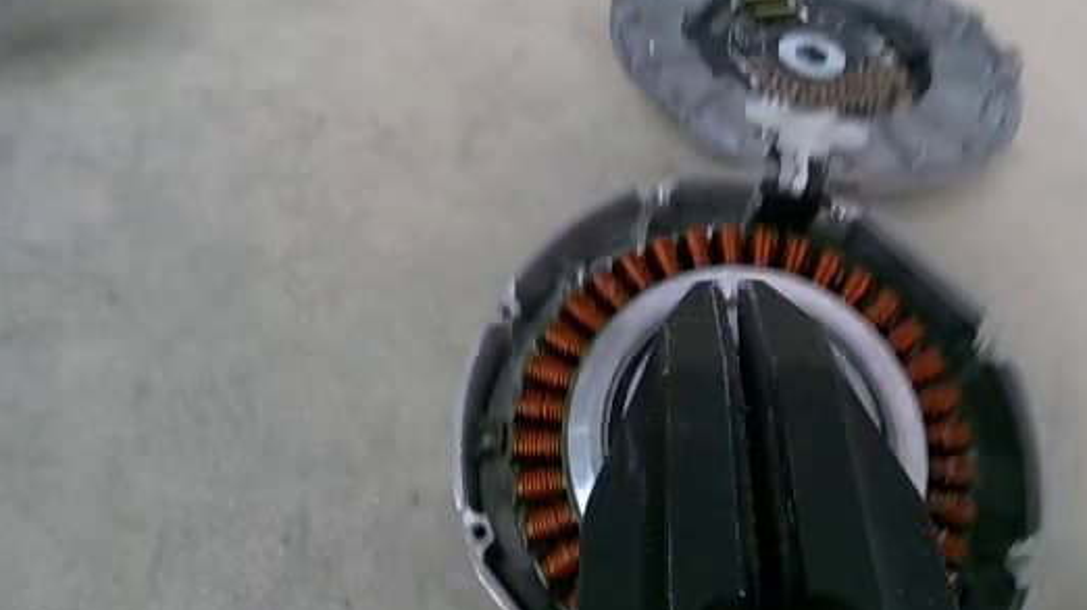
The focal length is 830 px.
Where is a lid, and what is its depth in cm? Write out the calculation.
Position in the image: (815, 65)
Opposite edges: (613, 11), (1019, 103)
Size in pixels = sqrt((1019 - 613)^2 + (103 - 11)^2) = 416 px
Physical size: about 8.5 cm
Depth = focal length * physical size / size in pixels = 830 * 8.5 / 416 = 17.0 cm
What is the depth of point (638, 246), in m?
0.112
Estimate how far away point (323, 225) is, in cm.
14.4
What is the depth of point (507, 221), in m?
0.150
